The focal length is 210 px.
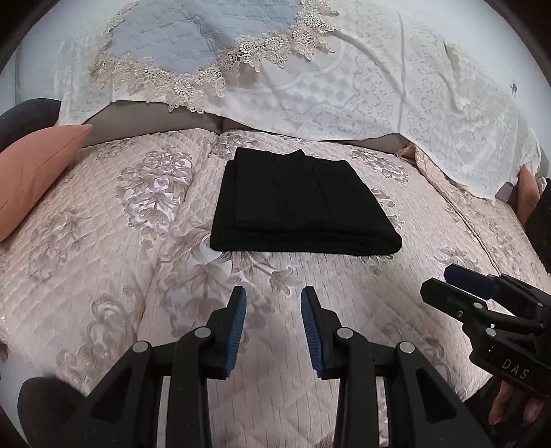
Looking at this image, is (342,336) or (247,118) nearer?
(342,336)

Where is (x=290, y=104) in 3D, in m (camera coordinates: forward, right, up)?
(0.434, 0.045, 0.315)

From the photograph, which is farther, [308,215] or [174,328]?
[308,215]

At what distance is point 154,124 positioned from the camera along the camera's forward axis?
44.2 cm

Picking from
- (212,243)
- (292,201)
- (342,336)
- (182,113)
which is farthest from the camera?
(182,113)

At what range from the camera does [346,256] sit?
0.231 m

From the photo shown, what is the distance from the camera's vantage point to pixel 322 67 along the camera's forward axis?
381 millimetres

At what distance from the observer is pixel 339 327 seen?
0.082m

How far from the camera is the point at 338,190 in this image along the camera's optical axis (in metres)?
0.274

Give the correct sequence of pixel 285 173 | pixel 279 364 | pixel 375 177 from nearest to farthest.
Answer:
1. pixel 279 364
2. pixel 285 173
3. pixel 375 177

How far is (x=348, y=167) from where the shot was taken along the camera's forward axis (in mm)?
340

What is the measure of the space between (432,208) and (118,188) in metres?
0.584

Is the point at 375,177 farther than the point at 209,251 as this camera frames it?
Yes

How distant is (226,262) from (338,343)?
6.20 inches

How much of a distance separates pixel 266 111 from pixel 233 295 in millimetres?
477

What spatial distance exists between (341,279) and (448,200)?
40.8cm

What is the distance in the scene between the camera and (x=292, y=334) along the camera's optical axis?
16.4cm

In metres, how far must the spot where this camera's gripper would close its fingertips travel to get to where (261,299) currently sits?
0.059

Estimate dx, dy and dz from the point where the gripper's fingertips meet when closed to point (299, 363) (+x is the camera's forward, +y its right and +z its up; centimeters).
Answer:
(1.6, 2.2, -6.6)

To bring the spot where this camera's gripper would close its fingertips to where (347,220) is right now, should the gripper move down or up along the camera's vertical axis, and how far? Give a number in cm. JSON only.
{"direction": "up", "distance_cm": 5.3}

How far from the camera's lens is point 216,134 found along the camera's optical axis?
507 millimetres

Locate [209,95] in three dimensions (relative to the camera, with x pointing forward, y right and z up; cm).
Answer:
(42.7, -15.5, 35.4)

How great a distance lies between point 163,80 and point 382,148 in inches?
23.97

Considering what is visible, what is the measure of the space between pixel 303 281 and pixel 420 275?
6.20 inches

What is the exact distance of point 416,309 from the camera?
183 mm

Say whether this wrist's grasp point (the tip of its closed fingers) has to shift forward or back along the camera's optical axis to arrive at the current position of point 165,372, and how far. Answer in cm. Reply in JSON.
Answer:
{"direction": "back", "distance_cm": 6.6}

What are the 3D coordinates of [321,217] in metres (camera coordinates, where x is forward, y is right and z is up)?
(0.223, 0.053, 0.021)
